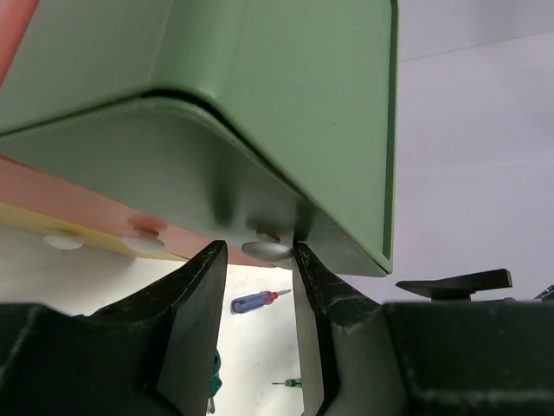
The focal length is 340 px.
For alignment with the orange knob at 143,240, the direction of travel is left.
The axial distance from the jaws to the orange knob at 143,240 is 1.6 centimetres.
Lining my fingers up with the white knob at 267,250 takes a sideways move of 0.4 centimetres right.
